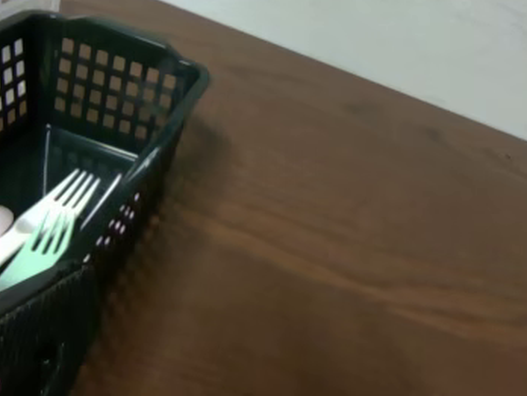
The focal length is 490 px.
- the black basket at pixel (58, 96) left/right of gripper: Left.
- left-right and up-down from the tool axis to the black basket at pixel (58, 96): Left: 183 mm, down: 49 mm.
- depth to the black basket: 334 mm.
